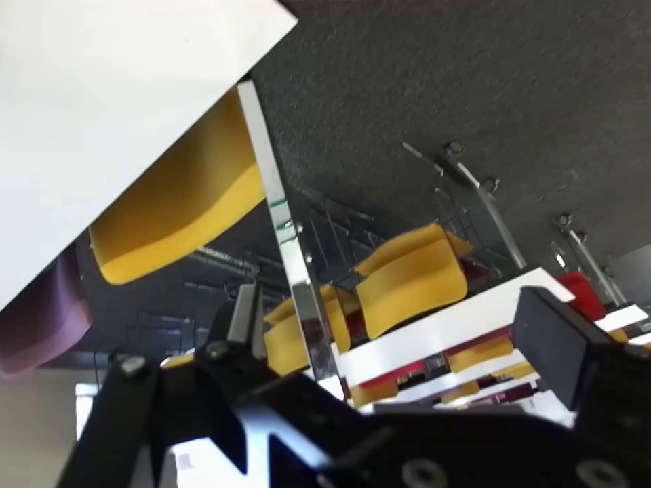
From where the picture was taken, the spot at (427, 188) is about 2521 mm away.
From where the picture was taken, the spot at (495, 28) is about 1683 mm away.
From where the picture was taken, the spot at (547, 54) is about 1874 mm away.
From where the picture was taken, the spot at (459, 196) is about 2684 mm away.
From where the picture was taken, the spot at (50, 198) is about 721 mm away.
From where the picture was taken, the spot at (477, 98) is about 1986 mm away.
